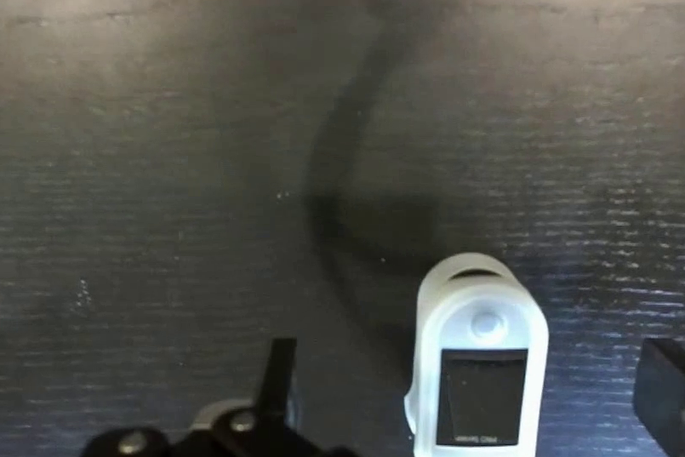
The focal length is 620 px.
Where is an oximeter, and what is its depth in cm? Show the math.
Location: (482, 325)
Endpoints: (414, 356), (544, 371)
Size in pixels = √((544 - 414)² + (371 - 356)²) = 131 px
Actual size ≈ 3.5 cm
Depth = focal length · actual size / size in pixels = 620 · 3.5 / 131 = 16.6 cm
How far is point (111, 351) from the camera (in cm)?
21.7
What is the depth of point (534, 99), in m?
0.18
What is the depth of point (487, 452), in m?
0.18
